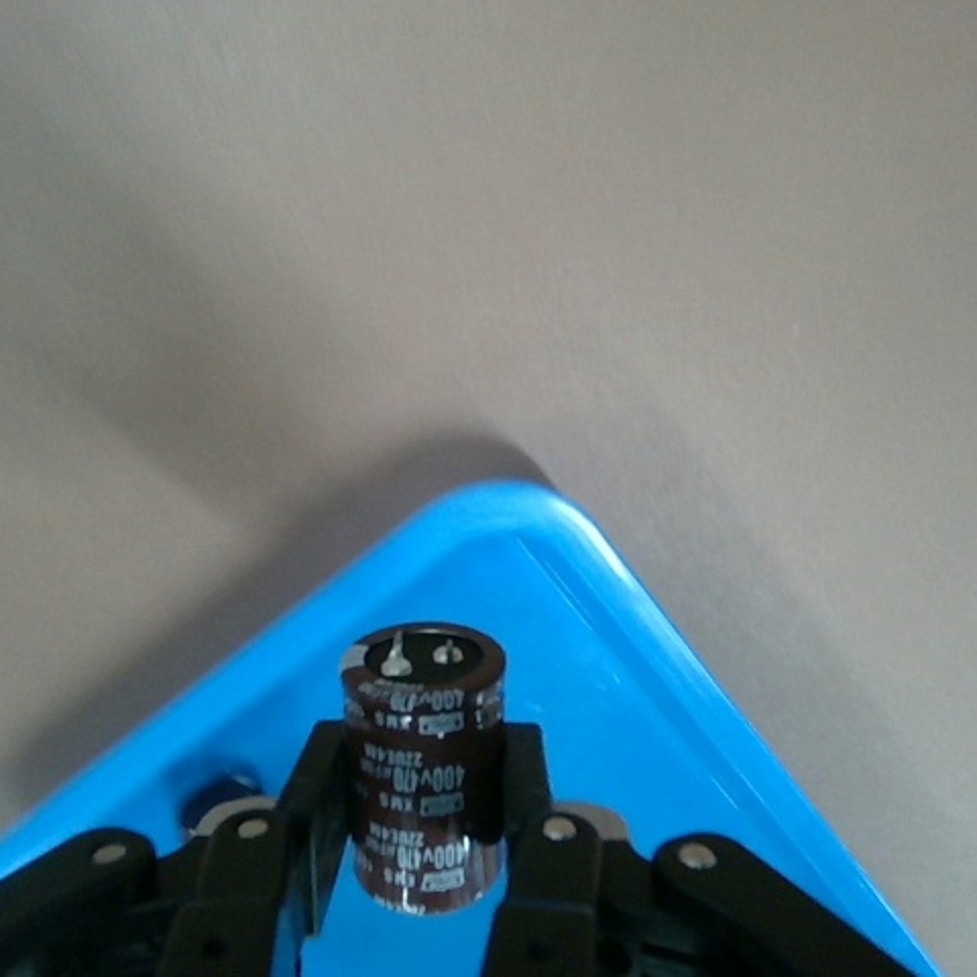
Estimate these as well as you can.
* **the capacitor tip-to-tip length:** 5.3 cm
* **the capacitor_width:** 2.7 cm
